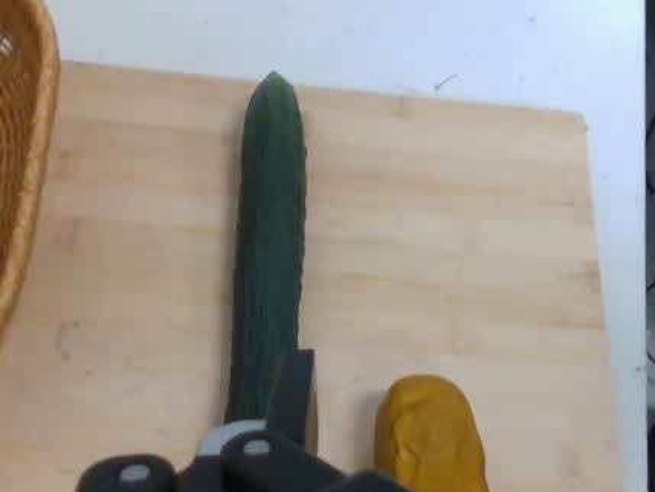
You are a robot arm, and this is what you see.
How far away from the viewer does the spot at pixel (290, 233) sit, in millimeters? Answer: 521 millimeters
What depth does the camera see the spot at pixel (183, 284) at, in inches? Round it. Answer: 21 inches
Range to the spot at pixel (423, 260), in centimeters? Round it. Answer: 55 centimeters
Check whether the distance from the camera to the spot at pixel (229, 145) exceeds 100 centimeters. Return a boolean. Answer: false
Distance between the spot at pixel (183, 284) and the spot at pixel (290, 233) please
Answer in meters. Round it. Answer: 0.07 meters
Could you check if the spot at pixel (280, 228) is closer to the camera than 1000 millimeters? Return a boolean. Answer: true
